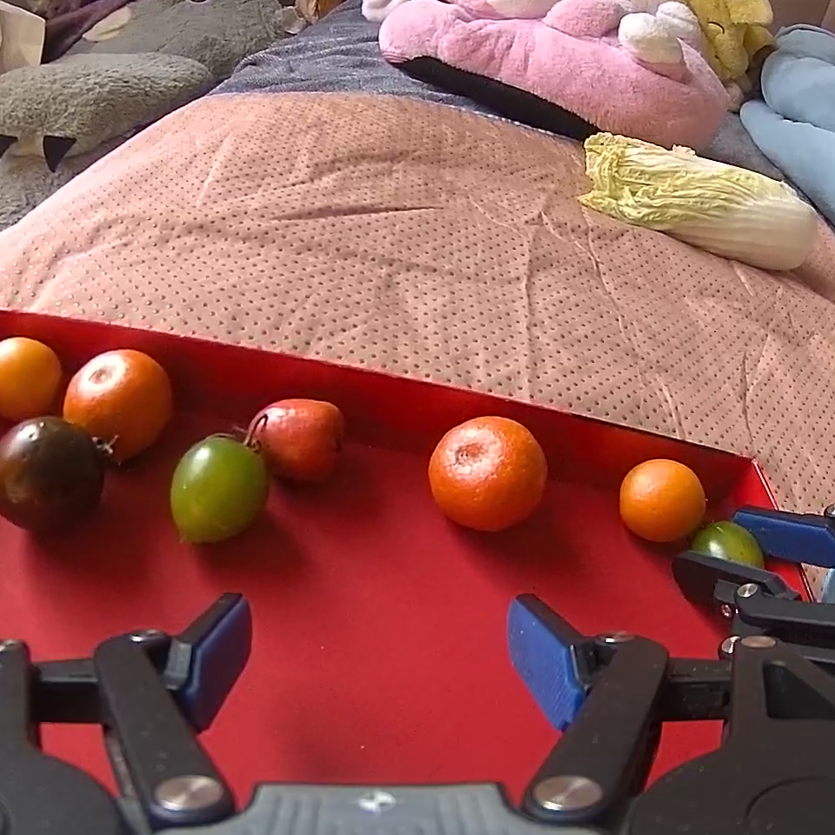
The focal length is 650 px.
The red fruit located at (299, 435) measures 3.2 centimetres across.
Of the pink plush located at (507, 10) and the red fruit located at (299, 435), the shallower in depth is the red fruit.
